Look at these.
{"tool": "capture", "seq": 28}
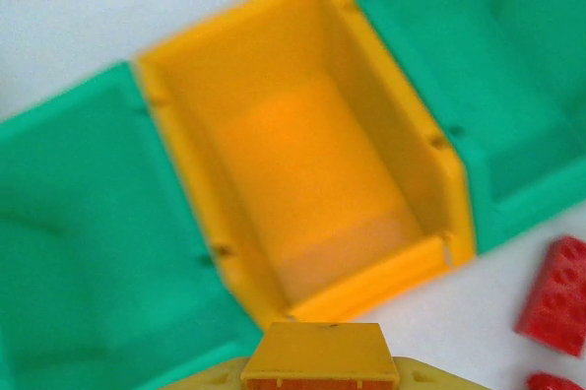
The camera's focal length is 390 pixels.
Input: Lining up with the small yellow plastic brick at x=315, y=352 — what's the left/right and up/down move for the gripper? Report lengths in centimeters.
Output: left: 0.2 centimeters, up: 1.5 centimeters
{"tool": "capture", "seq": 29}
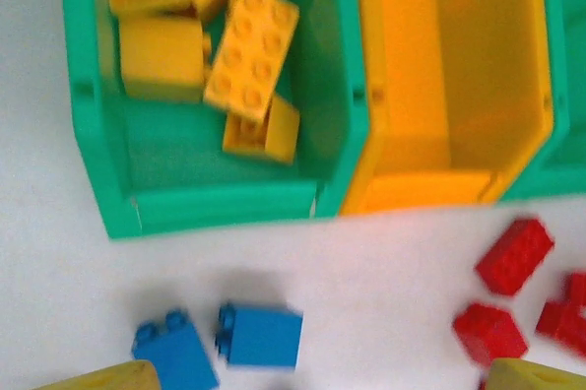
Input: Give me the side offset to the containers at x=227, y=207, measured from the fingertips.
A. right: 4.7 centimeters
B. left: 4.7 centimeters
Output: B
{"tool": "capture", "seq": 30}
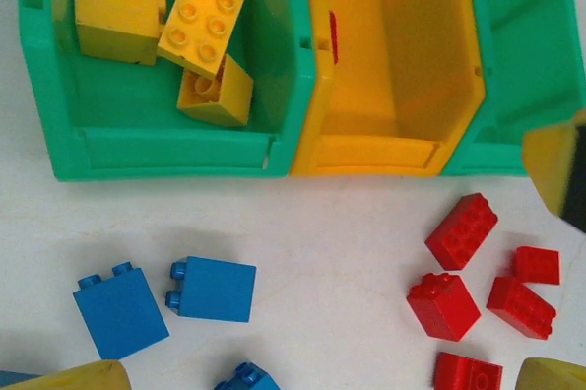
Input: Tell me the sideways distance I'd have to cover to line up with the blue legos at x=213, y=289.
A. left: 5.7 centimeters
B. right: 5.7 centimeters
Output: A
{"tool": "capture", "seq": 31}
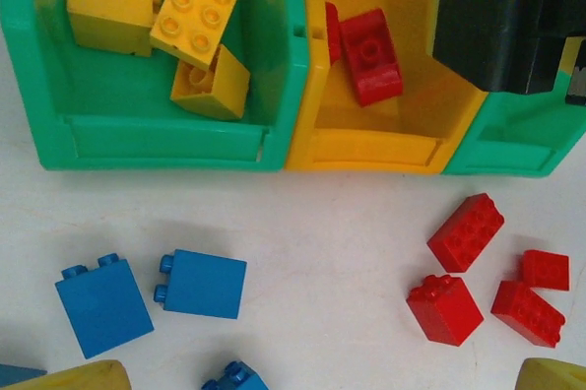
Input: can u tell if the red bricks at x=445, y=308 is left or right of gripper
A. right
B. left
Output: A
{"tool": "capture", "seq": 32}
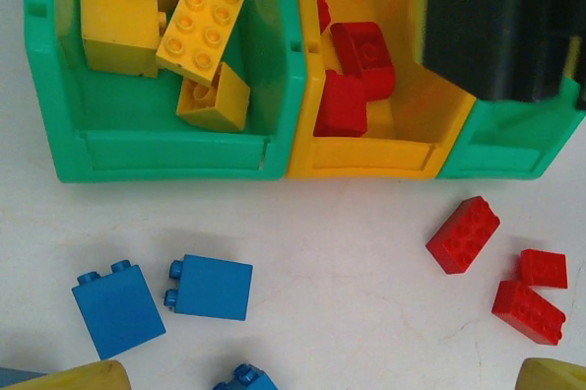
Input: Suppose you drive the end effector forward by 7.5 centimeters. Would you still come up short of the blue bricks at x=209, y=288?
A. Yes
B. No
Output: A
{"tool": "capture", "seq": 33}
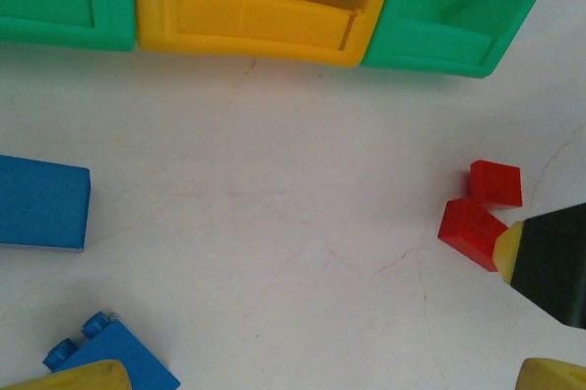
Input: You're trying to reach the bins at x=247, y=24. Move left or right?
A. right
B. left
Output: B
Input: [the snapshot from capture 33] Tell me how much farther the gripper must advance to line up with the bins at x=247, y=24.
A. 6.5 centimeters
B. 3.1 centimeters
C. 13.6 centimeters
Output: C
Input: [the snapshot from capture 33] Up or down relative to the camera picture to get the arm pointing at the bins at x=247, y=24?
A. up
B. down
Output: A
